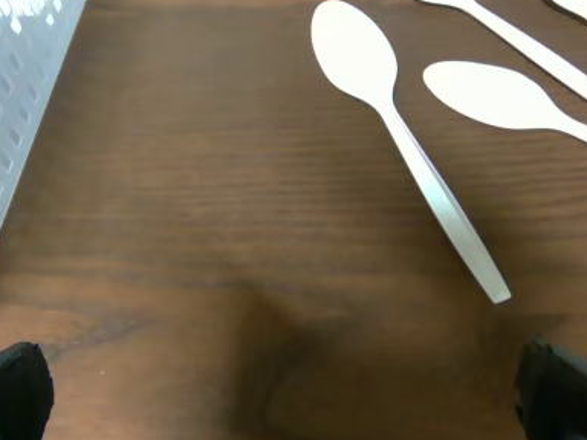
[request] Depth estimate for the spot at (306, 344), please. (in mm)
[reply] 188mm
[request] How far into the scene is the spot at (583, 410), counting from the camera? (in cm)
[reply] 7.8cm
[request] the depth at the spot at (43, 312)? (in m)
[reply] 0.197m
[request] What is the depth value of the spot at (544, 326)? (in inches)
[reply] 7.4in
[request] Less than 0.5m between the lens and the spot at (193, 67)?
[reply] yes
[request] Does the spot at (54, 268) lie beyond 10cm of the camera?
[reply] yes
